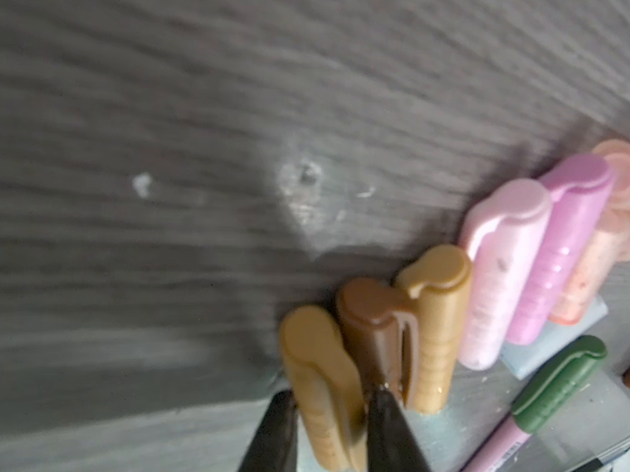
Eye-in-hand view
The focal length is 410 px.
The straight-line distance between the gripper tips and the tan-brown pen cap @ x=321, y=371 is 2.2 cm.
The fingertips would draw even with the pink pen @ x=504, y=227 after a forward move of 1.1 cm.
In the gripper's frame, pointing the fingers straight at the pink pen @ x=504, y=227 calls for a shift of 3.7 cm to the right and 4.2 cm up.
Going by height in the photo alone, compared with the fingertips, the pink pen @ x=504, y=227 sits higher.
